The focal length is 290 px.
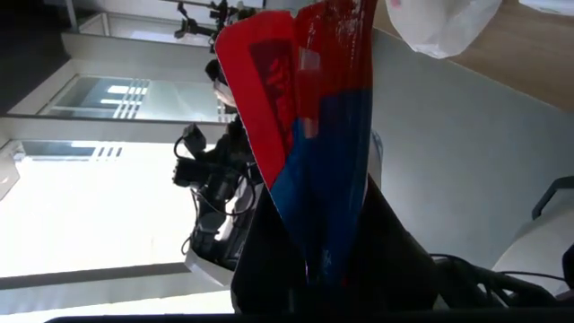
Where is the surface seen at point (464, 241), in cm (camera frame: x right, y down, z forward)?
(78.4, 35.7, 128.3)

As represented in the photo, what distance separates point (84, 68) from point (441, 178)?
452.1 cm

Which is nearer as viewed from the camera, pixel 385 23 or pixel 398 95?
pixel 385 23

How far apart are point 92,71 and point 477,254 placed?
15.421 feet

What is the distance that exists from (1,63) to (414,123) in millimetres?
3779

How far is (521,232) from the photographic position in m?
0.893

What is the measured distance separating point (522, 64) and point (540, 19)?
5.5 centimetres

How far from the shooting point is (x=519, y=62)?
39.6 cm

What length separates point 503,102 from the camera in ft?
3.718

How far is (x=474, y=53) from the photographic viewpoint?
1.511 ft

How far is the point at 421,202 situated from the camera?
1.521 metres

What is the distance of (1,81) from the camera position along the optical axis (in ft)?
9.138

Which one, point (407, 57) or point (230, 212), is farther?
point (407, 57)

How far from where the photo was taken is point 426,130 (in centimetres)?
150.7

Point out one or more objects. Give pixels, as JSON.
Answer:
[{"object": "pouch", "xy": [314, 135]}]

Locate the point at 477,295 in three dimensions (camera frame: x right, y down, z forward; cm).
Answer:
(28.3, 20.0, 42.9)

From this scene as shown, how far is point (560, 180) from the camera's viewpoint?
0.827 metres

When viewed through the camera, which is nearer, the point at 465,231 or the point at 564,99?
the point at 564,99
